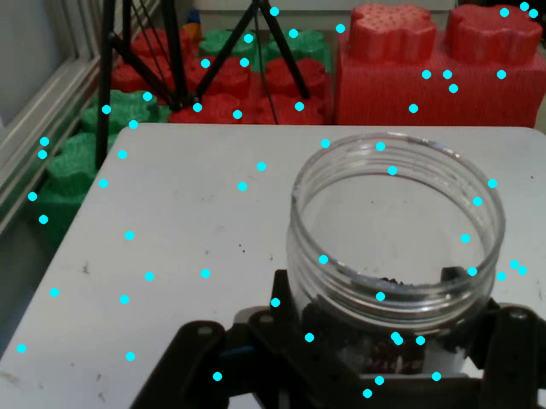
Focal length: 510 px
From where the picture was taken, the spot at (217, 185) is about 65 centimetres away.
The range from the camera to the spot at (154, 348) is 46 centimetres.
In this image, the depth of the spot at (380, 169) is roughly 18 centimetres.
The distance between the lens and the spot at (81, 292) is 51 centimetres.
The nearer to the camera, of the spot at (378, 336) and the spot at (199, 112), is the spot at (378, 336).
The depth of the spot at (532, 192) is 63 centimetres.
